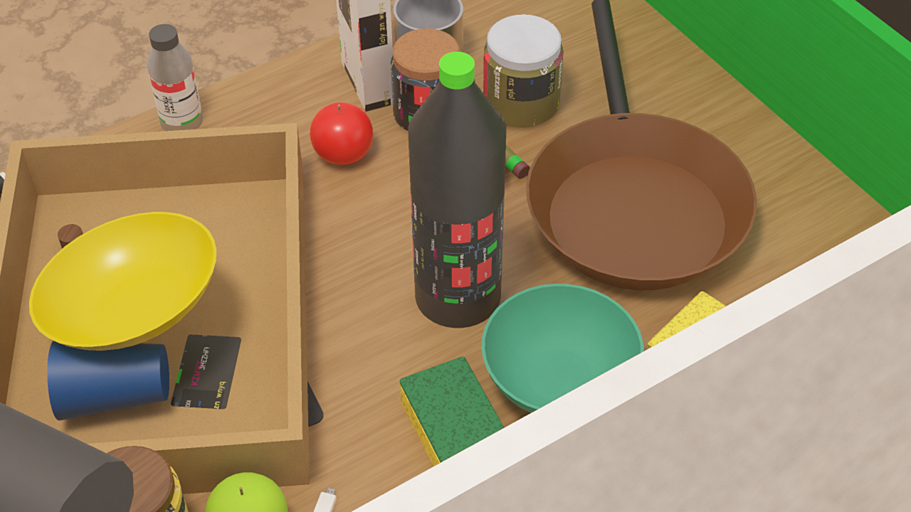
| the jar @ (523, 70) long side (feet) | 0.4 |
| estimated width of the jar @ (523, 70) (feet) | 0.3 |
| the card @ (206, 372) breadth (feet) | 0.2 |
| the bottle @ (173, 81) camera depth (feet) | 4.9 |
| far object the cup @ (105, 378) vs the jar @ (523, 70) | jar |
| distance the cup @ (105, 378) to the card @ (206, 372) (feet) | 0.4 |
